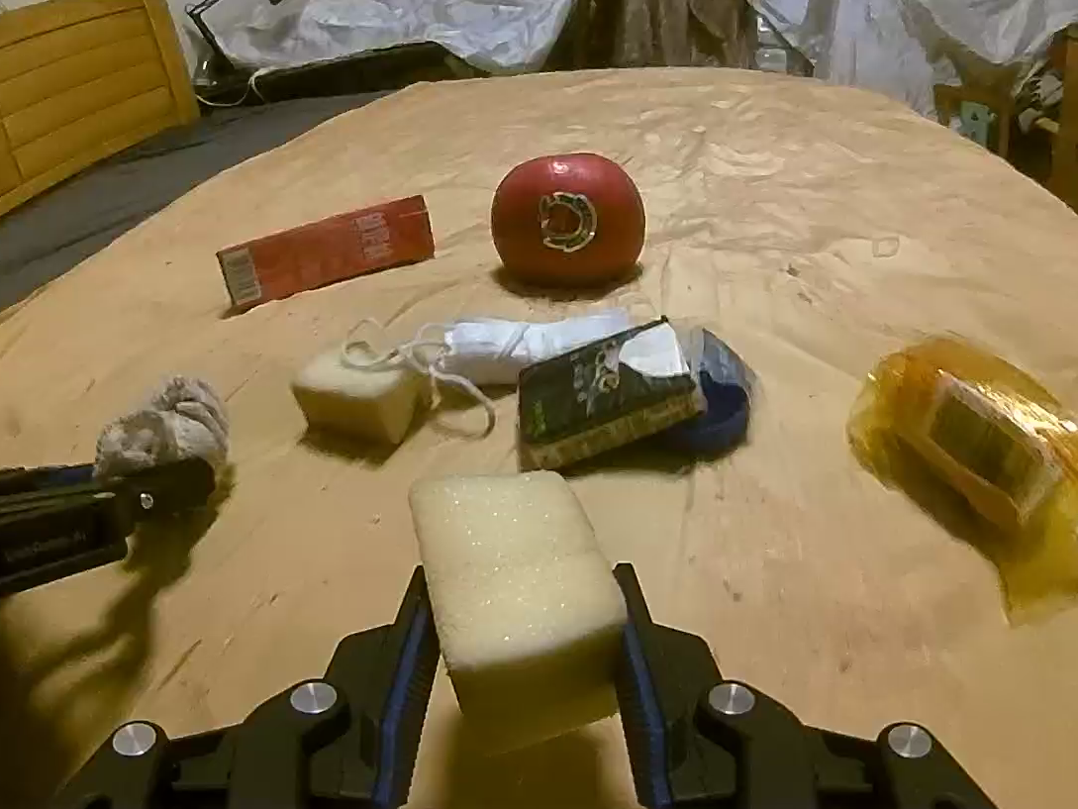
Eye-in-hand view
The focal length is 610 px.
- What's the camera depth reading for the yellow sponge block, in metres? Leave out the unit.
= 0.098
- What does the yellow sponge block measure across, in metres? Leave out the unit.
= 0.031
